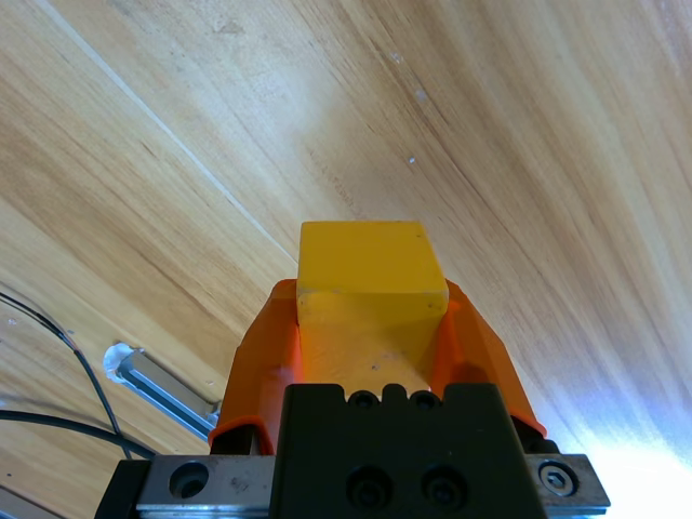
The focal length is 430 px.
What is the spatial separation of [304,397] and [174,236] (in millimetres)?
169

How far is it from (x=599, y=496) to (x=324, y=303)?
73mm

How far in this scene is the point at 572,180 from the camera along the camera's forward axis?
0.209 meters

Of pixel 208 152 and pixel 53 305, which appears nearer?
pixel 208 152

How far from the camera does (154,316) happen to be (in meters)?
0.246

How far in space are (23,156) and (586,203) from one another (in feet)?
0.913

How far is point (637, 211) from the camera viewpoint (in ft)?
0.715

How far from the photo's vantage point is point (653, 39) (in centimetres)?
17.9

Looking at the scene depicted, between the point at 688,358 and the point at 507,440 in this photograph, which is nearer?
the point at 507,440

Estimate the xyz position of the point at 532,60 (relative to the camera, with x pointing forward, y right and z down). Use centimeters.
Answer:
(18.2, 8.1, -9.1)

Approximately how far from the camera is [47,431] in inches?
11.55

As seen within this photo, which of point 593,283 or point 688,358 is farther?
point 688,358

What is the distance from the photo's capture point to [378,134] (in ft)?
0.647

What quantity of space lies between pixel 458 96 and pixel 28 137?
0.200 metres

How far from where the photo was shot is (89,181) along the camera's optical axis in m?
0.206

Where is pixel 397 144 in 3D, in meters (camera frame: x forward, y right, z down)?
(0.200, 0.024, -0.059)

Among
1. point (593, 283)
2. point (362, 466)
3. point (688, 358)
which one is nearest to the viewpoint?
point (362, 466)

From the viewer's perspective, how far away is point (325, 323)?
0.121m

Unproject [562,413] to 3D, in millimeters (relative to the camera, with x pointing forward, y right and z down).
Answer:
(294, 152, 101)

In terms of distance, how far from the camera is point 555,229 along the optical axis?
0.223m

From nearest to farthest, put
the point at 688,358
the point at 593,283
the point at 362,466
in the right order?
1. the point at 362,466
2. the point at 593,283
3. the point at 688,358

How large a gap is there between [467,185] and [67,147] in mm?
193

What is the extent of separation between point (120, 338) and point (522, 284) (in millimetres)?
239
